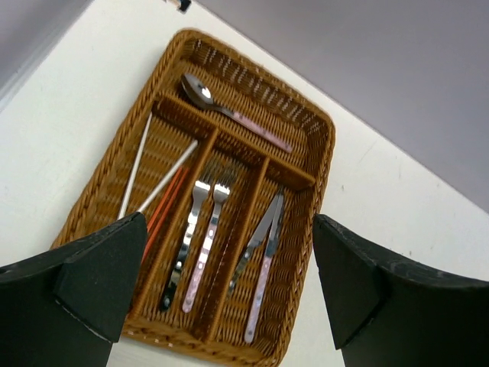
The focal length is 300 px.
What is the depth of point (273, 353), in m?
0.36
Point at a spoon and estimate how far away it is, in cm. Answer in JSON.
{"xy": [197, 92], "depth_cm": 43.9}
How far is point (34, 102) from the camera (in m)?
0.37
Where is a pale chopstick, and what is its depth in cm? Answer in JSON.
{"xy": [131, 180], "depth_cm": 38.3}
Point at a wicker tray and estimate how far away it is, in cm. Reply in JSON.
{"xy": [209, 332], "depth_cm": 33.3}
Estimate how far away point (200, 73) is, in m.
0.47
